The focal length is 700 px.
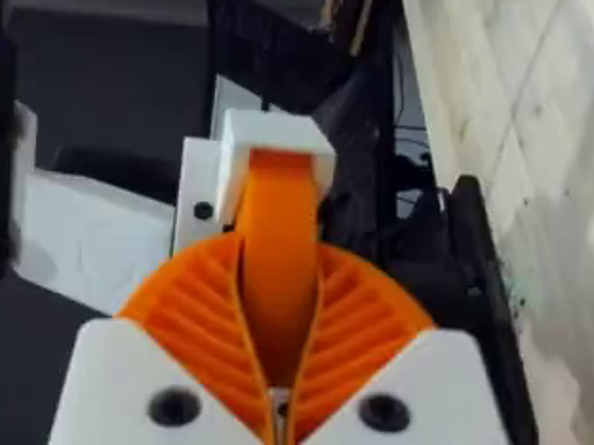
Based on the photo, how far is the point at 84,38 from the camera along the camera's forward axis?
2.98 m

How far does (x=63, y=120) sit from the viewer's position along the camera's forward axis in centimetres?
266.3

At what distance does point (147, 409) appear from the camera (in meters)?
0.14

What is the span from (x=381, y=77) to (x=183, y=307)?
2.237 feet

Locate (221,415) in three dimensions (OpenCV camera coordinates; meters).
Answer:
(-0.015, 0.038, 0.136)

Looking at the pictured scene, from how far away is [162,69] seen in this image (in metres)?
2.88

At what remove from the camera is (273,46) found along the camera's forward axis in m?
0.81

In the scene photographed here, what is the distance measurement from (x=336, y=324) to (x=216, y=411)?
0.04 metres

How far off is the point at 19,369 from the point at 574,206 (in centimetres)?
202.0

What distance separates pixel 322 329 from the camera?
0.17m

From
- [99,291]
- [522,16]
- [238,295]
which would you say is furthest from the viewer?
[522,16]

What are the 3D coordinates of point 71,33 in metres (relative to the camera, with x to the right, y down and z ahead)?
(-0.992, -0.834, 3.000)

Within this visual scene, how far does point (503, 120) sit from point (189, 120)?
2315mm

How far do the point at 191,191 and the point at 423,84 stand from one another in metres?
0.42

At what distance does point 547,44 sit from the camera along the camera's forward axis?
412 millimetres

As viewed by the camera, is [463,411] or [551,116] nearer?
[463,411]

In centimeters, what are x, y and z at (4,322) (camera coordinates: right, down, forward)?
(-92.2, 31.6, 215.3)

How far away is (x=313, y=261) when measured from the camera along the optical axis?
178 millimetres

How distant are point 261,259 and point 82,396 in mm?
57

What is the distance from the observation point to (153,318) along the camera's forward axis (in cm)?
16.3

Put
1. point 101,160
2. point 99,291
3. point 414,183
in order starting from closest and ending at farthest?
point 99,291
point 101,160
point 414,183

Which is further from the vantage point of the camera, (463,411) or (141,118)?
(141,118)

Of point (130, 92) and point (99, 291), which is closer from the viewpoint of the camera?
point (99, 291)
